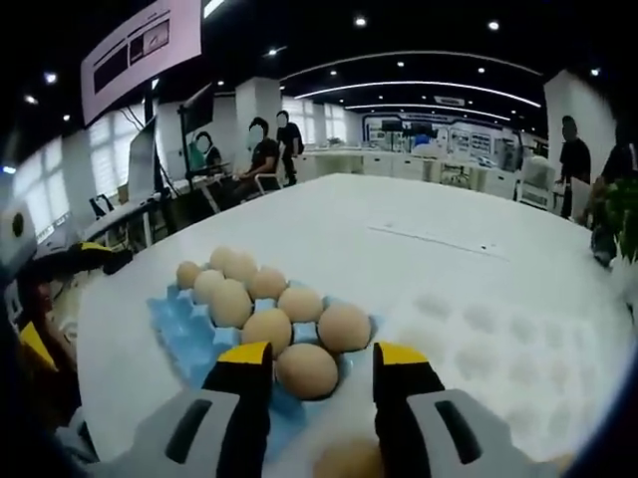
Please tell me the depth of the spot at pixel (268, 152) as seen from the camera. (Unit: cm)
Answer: 201.6 cm
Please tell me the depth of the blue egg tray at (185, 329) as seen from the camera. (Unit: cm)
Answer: 16.9 cm
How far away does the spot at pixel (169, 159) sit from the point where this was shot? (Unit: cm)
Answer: 322.4 cm
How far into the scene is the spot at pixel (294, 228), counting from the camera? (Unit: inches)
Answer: 17.4 in
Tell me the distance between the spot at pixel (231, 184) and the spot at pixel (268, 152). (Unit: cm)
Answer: 51.3 cm
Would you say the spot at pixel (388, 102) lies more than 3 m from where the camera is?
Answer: Yes
